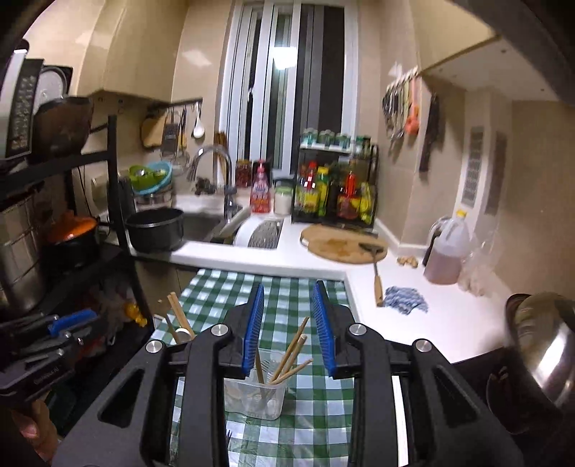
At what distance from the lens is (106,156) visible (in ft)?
1.661

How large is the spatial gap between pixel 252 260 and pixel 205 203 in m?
0.681

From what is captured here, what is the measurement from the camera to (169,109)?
1014mm

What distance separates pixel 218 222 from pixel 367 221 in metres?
0.729

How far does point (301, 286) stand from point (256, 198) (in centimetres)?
59.9

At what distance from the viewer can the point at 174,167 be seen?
3.635 ft

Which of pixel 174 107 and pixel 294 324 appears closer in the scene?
pixel 294 324

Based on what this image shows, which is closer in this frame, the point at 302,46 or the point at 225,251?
the point at 225,251

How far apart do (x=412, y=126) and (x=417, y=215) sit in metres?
0.314

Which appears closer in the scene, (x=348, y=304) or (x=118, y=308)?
(x=348, y=304)

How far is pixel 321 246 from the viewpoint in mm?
776

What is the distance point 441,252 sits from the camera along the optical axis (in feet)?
1.850

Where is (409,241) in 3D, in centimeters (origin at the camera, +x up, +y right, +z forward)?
(-2.3, 45.5, 73.1)

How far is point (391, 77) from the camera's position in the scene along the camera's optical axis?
2.401ft

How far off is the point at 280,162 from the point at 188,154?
541 mm

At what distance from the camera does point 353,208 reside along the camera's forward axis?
1001 mm

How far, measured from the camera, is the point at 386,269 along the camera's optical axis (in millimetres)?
674

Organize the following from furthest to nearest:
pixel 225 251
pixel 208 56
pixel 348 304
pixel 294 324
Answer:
1. pixel 208 56
2. pixel 225 251
3. pixel 348 304
4. pixel 294 324

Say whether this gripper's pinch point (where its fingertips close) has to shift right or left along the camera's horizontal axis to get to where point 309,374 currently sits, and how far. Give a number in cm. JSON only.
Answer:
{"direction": "right", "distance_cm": 4.2}

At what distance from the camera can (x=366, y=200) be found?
0.990 m

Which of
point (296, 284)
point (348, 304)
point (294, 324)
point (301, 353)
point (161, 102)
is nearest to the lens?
point (301, 353)

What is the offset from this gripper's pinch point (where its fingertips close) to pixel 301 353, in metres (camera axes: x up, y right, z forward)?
(-0.218, 0.029, 0.296)

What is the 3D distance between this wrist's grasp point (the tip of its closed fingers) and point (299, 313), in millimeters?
450

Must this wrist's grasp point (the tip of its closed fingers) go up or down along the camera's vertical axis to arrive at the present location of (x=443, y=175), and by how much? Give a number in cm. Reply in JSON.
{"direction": "up", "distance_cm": 24.8}

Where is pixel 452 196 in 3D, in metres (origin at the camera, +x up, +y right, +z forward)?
(0.144, 0.619, 0.646)

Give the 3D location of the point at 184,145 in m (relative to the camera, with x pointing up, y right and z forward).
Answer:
(0.515, -0.591, 1.093)

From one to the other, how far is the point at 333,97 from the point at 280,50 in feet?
1.416
